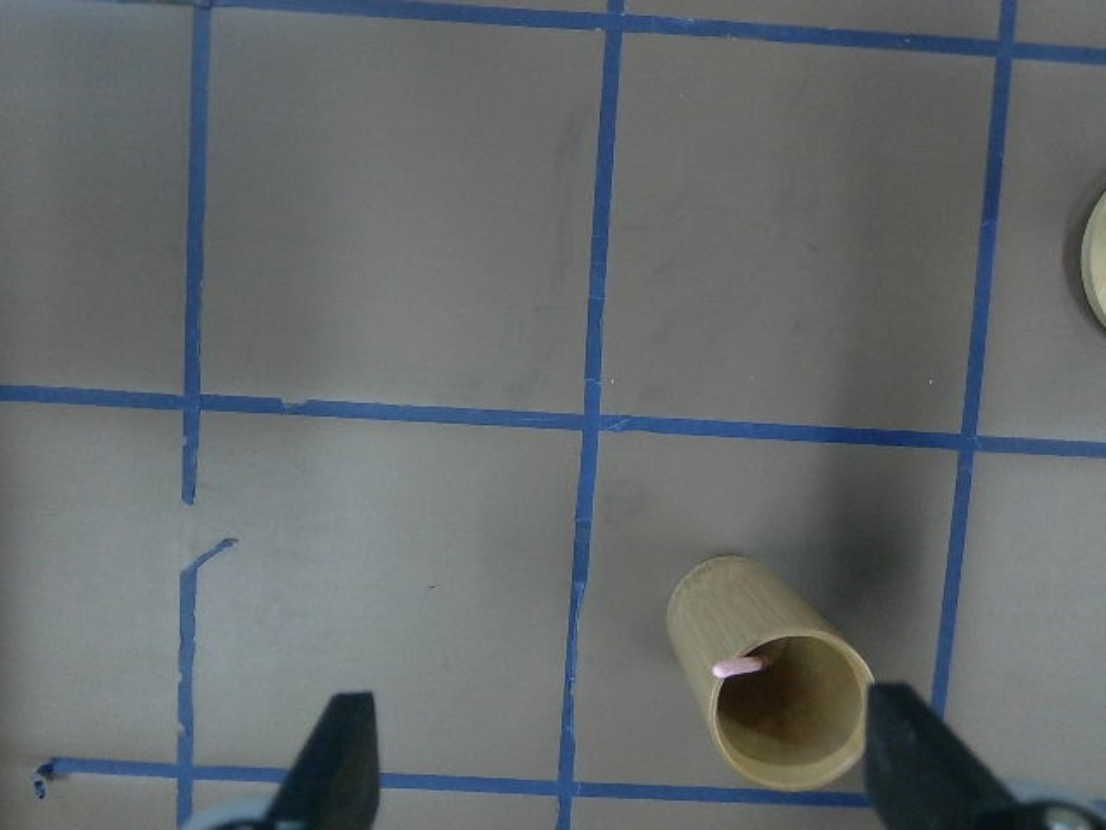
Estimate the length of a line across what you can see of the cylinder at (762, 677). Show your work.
True size ≈ 13.8 cm
Edge pixels: (675, 590), (850, 765)
Size in pixels = √((850 - 675)² + (765 - 590)²) = 247 px
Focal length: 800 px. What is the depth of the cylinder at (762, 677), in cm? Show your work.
Distance from the camera = focal length × true size / size in pixels = 800 × 13.8 / 247 = 44.7 cm
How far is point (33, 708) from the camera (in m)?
0.51
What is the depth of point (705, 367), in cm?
49.8
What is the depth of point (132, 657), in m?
0.51
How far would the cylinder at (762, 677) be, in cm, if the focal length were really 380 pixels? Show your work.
Distance from the camera = focal length × true size / size in pixels = 380 × 13.8 / 247 = 21.2 cm
